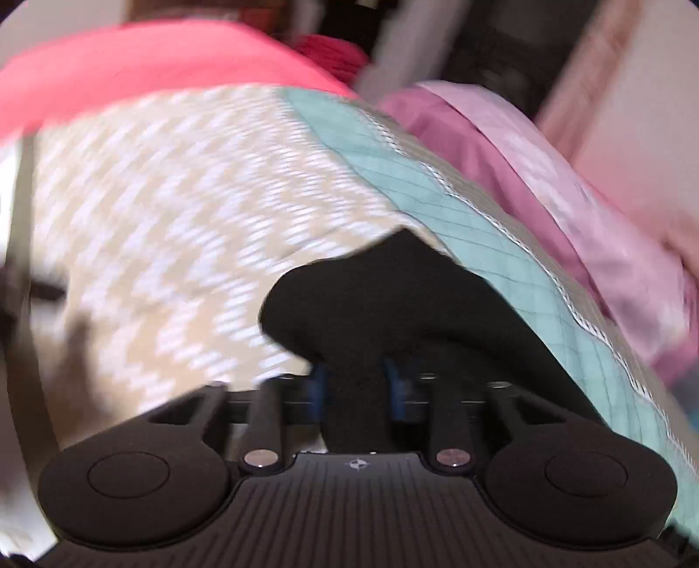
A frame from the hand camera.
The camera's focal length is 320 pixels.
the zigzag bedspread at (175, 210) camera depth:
21.2 centimetres
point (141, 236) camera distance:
18.8 centimetres
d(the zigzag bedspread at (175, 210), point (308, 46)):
179.6 centimetres
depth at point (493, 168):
67.8 centimetres
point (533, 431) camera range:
6.0 centimetres
